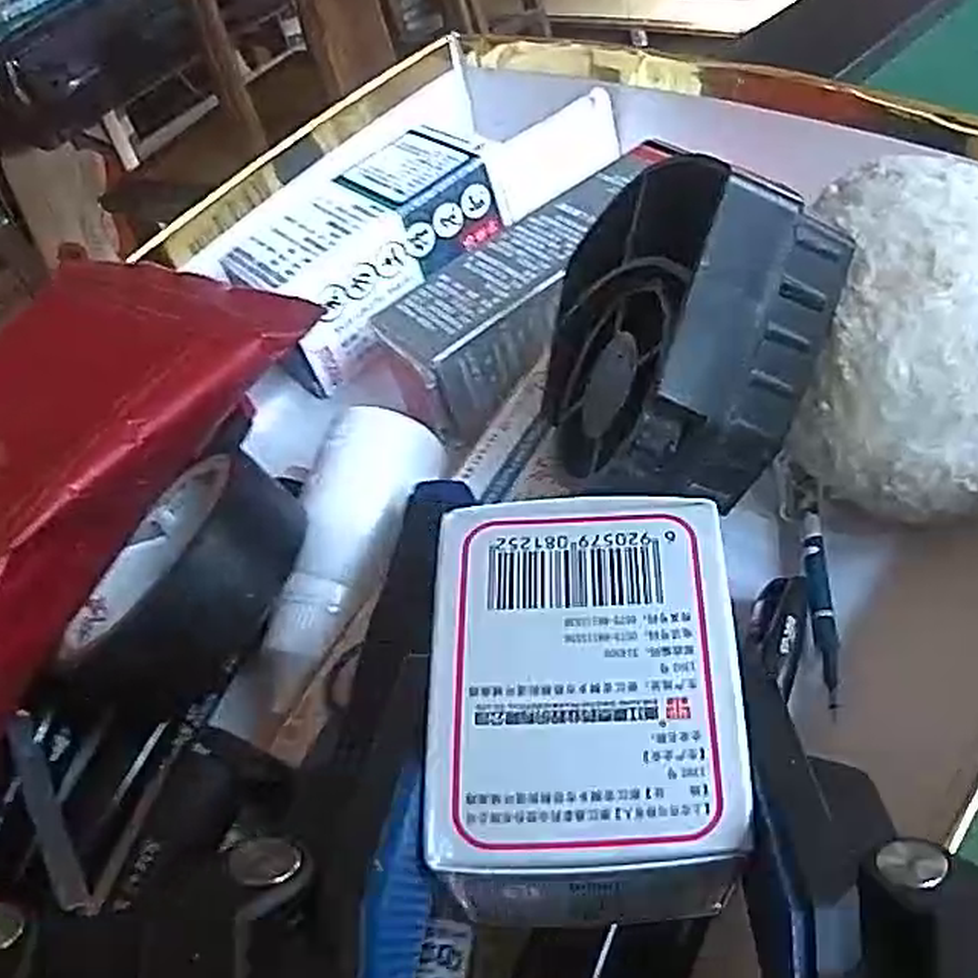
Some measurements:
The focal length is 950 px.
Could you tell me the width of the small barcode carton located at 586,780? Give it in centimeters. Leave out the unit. 3.4
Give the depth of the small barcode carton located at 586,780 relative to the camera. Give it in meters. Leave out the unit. 0.093
